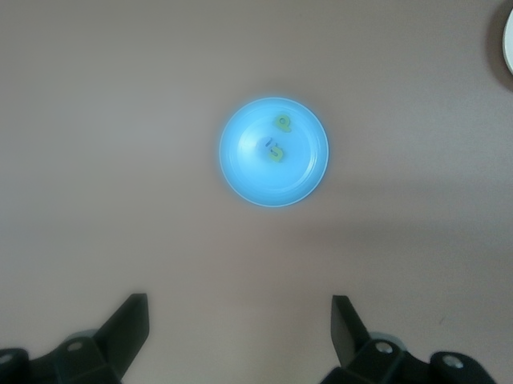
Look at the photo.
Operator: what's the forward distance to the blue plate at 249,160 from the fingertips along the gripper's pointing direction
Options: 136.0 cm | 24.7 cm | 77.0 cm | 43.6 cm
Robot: 43.6 cm
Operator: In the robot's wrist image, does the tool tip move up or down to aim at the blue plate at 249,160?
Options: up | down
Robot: up
